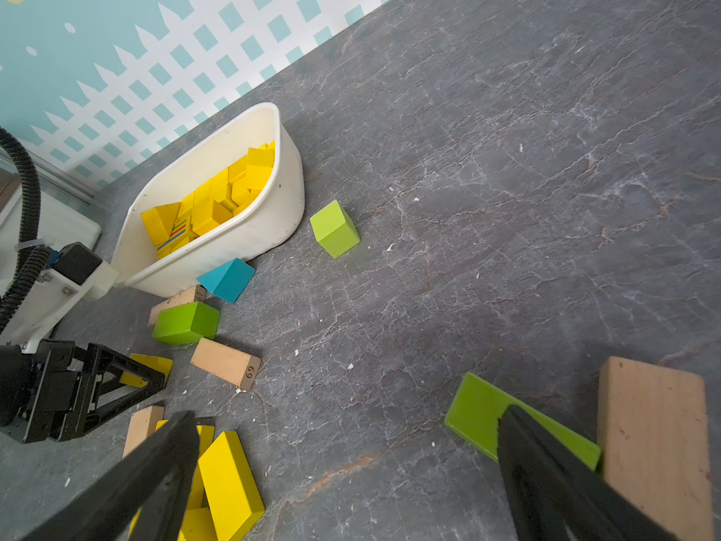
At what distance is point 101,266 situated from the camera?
0.277 meters

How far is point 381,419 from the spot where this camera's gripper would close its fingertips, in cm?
11.8

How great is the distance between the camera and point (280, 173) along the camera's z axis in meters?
0.276

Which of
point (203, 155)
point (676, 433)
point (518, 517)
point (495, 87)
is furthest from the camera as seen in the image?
point (203, 155)

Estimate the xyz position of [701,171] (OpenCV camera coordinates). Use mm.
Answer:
(199, -54, 188)

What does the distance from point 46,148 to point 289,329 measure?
2.728 ft

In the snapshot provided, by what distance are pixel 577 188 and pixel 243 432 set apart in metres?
0.300

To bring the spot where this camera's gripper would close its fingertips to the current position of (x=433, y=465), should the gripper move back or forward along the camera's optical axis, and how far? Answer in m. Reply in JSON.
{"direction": "forward", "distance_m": 0.085}

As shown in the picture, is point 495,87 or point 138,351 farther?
point 138,351

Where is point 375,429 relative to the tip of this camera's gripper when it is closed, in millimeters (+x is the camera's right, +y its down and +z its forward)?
(14, 49, 106)

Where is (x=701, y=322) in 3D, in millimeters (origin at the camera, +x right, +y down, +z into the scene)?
(168, 24, 161)

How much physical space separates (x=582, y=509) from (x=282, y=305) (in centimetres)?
24.8

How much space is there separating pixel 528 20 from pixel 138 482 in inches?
16.66

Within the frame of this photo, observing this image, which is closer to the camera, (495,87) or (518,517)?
(518,517)

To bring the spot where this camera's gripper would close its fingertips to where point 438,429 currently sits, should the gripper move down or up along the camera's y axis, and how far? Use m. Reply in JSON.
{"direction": "down", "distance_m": 0.041}

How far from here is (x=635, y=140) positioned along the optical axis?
211mm

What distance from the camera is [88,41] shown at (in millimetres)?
500

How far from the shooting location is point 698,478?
0.121 m

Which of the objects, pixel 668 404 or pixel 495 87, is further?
pixel 495 87

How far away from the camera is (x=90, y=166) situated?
702 mm

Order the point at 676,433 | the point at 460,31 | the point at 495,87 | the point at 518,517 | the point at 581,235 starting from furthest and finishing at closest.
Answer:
1. the point at 460,31
2. the point at 495,87
3. the point at 581,235
4. the point at 676,433
5. the point at 518,517

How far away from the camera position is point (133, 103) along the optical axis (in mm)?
590

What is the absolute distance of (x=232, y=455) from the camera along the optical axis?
0.739ft

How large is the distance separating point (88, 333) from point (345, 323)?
435 millimetres

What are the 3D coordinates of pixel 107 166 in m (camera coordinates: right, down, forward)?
(-0.625, -0.239, 0.706)

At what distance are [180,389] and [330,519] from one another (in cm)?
19.5

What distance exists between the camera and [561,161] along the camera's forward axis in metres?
0.226
